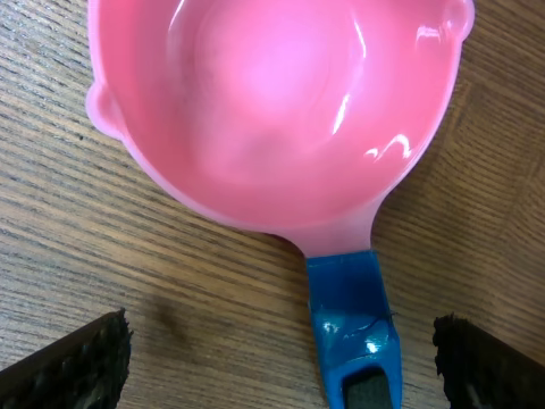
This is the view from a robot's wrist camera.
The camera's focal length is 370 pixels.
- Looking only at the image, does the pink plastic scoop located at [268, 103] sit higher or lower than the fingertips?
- Higher.
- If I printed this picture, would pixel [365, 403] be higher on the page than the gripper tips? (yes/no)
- No.
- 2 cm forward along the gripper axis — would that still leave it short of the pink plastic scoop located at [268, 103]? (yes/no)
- Yes.
